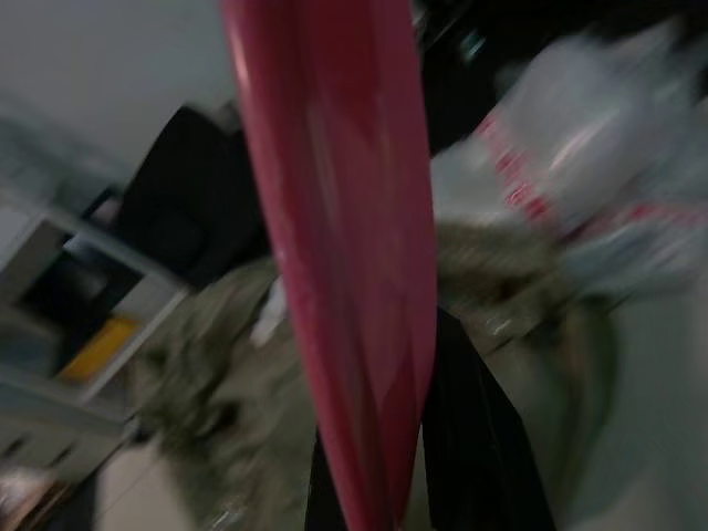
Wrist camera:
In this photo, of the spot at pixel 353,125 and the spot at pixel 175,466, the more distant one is the spot at pixel 175,466.
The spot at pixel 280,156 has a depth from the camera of 6.4 cm.
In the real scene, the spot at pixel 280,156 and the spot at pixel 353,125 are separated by 2.1 cm, point to point.
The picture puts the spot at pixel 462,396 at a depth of 7.2 cm.
